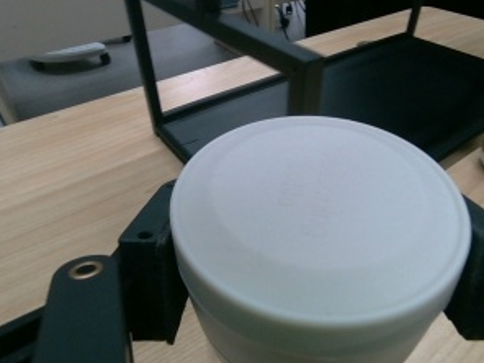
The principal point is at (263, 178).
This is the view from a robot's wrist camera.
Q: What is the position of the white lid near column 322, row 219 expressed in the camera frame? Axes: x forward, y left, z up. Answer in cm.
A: (6.7, -1.1, -0.8)
